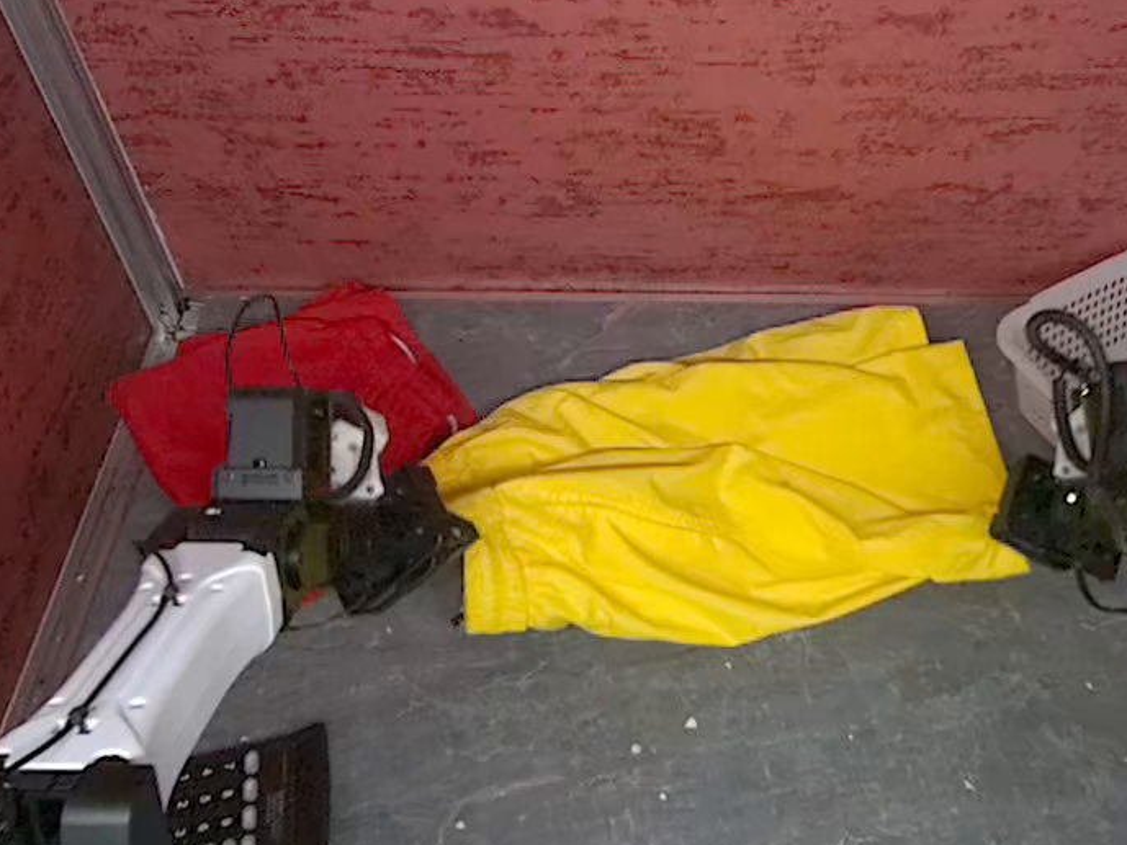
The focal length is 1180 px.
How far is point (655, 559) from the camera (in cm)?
97.6
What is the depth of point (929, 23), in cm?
102.1
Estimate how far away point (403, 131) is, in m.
1.107
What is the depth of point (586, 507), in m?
0.953
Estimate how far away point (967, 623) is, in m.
1.005
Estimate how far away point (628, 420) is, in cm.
107.8
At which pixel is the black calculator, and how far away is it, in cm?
(283, 818), 86.0 cm
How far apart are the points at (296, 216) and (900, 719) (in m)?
0.758
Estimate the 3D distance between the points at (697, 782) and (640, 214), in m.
0.557
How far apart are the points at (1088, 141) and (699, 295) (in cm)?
41.8
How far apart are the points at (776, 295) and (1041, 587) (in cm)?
42.9
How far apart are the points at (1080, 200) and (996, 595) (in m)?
0.419
